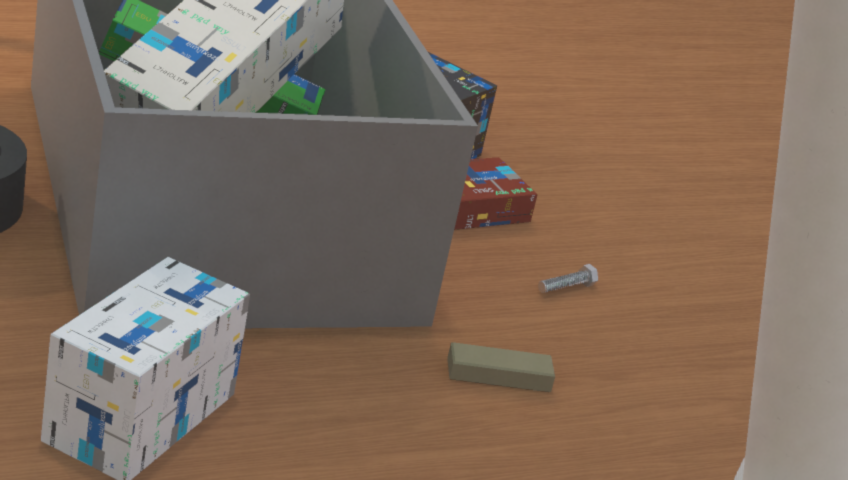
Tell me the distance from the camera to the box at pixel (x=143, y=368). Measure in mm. about 962 mm
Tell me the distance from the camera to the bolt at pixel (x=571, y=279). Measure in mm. about 1297 mm
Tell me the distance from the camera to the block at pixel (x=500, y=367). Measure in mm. about 1158 mm
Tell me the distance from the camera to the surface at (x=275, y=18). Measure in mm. about 1216 mm
